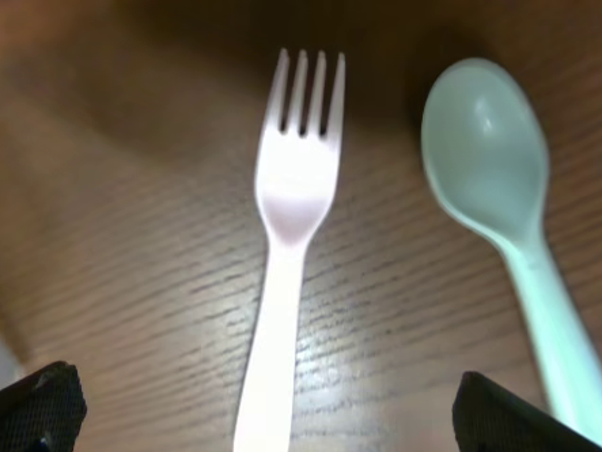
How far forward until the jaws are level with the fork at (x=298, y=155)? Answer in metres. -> About 0.065 meters.
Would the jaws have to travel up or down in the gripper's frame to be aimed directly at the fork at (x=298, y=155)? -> Up.
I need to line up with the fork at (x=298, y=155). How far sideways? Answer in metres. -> Right: 0.011 meters.
